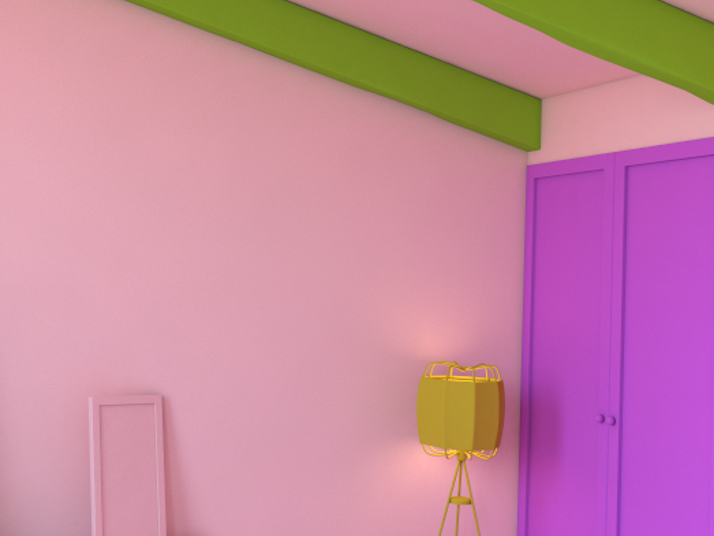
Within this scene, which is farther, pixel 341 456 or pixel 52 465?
pixel 341 456

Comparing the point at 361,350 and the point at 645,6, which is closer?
the point at 645,6

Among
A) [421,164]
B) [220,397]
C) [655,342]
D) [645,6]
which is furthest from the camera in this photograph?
[421,164]

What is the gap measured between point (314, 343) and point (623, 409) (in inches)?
62.3

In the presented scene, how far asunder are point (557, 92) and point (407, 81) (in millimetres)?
811

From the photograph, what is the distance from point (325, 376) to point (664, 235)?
1.87 m

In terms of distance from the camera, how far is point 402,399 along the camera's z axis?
665 centimetres

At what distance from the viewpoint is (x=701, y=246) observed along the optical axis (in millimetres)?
5585

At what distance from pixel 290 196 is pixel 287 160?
19 centimetres

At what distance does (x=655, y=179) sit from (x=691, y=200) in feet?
0.92

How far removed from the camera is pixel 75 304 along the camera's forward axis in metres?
5.97

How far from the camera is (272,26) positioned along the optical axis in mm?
6224

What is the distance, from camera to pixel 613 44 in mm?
4955

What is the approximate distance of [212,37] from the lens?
624 cm

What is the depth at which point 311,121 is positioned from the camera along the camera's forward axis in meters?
6.45

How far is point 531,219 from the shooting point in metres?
6.88

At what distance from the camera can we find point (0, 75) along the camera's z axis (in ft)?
19.1

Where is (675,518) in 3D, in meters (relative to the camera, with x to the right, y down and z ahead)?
(1.42, 1.13, 5.70)

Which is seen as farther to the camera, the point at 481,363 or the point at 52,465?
the point at 481,363

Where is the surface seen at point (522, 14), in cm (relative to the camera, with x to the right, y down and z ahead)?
(64, -99, 482)

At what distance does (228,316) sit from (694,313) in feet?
7.42

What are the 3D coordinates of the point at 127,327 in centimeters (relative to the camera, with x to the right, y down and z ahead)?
(-116, 30, 607)

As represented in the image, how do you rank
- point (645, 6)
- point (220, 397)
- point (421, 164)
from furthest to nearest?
point (421, 164)
point (220, 397)
point (645, 6)
